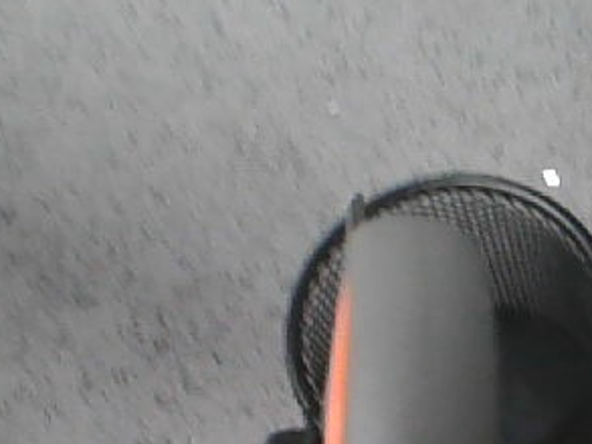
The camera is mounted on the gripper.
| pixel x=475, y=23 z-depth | 0.419 m. |
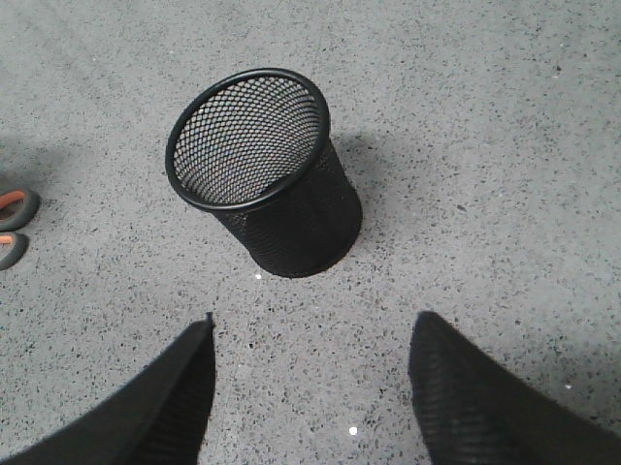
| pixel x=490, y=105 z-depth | 0.317 m. |
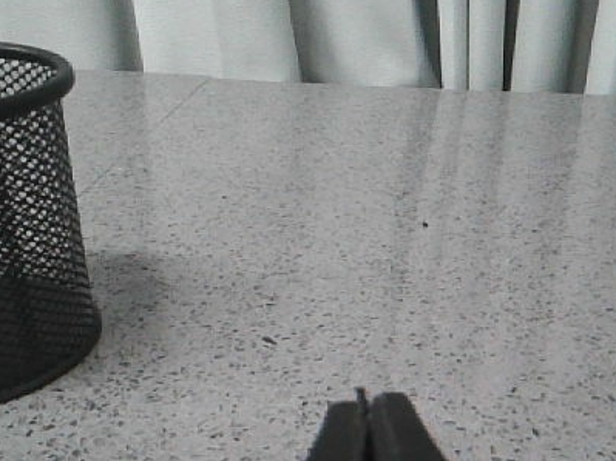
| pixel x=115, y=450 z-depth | 0.227 m. |
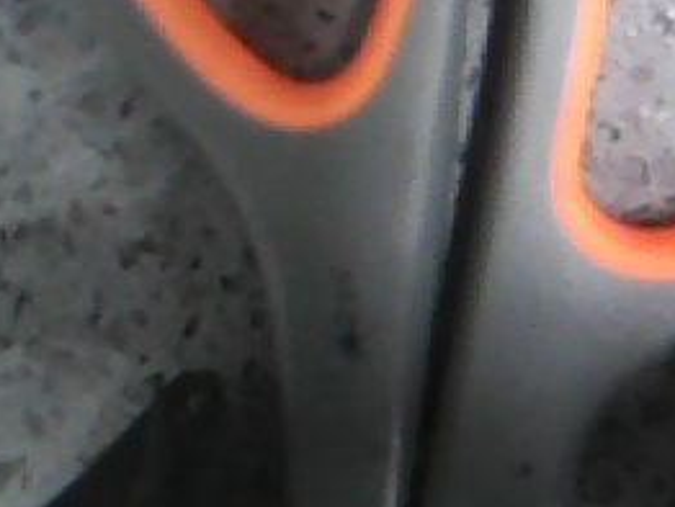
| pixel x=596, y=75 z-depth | 0.117 m. |
